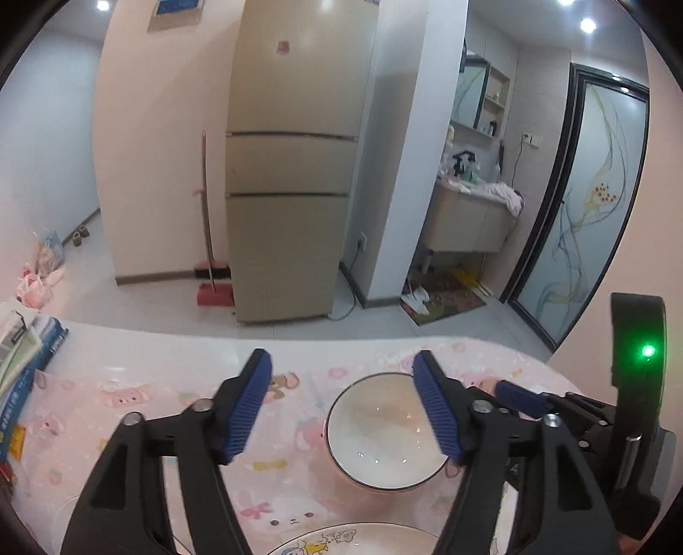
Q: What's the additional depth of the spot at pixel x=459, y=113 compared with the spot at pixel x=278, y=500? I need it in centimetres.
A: 123 centimeters
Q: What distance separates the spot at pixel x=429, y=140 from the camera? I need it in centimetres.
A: 108 centimeters
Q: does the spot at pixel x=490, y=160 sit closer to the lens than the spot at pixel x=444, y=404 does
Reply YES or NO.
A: NO
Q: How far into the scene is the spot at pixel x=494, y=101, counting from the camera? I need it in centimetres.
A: 136 centimeters
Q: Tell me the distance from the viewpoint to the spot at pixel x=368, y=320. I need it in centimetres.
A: 151 centimeters
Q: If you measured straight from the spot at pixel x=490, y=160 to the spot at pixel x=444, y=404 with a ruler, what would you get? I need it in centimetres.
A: 224 centimeters
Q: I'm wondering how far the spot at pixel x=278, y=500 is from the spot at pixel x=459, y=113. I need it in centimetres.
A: 208 centimeters
